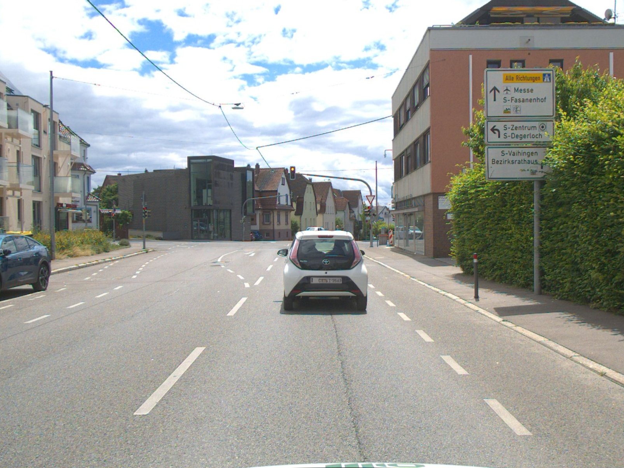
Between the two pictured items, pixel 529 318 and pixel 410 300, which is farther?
pixel 410 300

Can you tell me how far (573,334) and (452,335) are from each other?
1.68m

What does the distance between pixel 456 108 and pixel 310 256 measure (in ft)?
67.1

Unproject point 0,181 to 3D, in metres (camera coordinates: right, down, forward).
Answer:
(-15.01, -2.40, 31.16)

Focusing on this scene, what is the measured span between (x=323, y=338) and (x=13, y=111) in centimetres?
3024

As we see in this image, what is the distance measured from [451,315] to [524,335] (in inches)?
84.3

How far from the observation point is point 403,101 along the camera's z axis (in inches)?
1583

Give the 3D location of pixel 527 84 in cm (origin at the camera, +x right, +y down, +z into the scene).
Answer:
(455, -301, 1311)

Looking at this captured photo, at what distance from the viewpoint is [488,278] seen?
17.7m

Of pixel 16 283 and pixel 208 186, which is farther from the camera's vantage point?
pixel 208 186

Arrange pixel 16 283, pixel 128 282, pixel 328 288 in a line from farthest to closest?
pixel 128 282 > pixel 16 283 > pixel 328 288

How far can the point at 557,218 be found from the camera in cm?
1254

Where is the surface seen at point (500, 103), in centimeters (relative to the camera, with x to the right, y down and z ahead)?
(397, -263, 1312)

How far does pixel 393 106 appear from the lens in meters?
45.6

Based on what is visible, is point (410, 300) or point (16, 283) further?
point (16, 283)

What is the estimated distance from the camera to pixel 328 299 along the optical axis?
11.6m

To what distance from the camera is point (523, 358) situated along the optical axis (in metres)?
7.45

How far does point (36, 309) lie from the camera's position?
1332 cm

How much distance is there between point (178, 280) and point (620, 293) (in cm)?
1265

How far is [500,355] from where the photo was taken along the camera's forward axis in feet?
24.9

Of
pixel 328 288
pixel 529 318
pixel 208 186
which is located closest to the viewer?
pixel 529 318

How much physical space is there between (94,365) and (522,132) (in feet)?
31.8

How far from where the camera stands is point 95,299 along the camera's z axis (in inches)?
581
